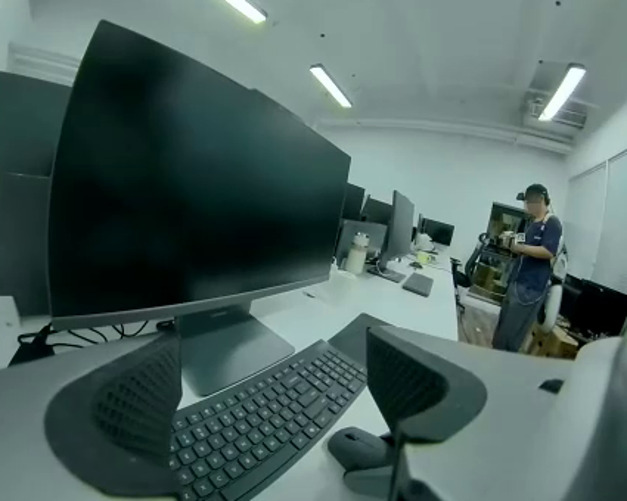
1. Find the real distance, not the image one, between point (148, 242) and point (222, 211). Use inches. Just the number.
4.1
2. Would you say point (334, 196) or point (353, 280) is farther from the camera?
point (353, 280)
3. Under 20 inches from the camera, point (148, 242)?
yes
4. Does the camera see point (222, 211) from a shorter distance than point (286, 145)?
yes
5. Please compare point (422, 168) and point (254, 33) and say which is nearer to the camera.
point (254, 33)
